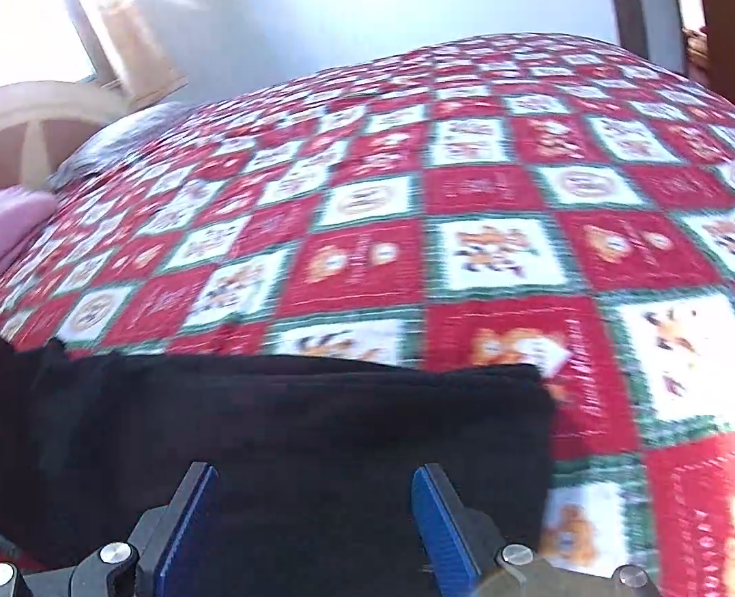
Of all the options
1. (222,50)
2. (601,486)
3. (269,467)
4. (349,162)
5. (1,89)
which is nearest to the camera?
(601,486)

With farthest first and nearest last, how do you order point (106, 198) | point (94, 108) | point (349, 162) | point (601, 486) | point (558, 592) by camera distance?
point (94, 108)
point (106, 198)
point (349, 162)
point (601, 486)
point (558, 592)

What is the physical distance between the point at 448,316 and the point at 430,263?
0.051 meters

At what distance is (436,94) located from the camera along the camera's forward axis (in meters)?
0.597

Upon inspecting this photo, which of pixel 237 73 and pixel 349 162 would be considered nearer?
pixel 349 162

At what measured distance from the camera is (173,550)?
0.067m

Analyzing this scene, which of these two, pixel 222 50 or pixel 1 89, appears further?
pixel 222 50

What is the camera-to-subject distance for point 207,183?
1.833ft

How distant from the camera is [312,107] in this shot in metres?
0.775

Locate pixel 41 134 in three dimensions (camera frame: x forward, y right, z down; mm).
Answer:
(1121, -1155, -671)

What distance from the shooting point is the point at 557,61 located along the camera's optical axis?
737mm

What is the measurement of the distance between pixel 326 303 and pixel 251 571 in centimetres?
16.1

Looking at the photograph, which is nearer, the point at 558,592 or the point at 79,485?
the point at 558,592

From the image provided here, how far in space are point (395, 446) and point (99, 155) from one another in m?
1.383

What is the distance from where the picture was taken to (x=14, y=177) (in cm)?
102.1

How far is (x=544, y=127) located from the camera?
1.413 feet

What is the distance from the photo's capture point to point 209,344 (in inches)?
10.06

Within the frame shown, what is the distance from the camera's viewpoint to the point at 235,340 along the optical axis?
0.829 ft

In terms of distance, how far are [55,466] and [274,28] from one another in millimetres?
2484

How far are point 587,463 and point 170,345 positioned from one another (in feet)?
0.872

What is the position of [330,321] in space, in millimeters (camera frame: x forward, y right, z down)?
(241, -21, 13)

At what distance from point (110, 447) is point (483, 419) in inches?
7.20

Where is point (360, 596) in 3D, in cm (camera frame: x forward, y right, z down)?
(11.7, 0.1, 10.1)
